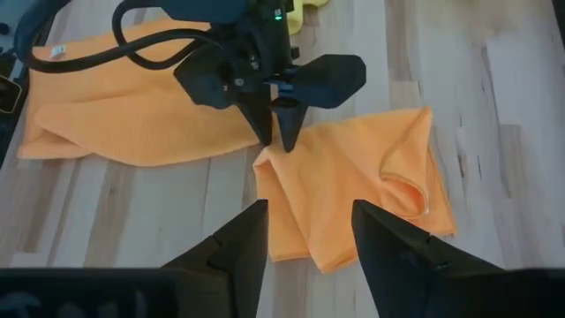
Depth-wise, along the approach, the yellow towel at x=115, y=110 lies in front of the fingers by 0.255 metres.
Depth-wise, along the approach, the cloth at x=362, y=158 lies in front of the fingers by 0.215 metres.
Measured left/right from the fingertips, the yellow towel at x=115, y=110 sits 0.219 metres left.
Taken left-right from the claw, the cloth at x=362, y=158 is located 0.080 metres right.
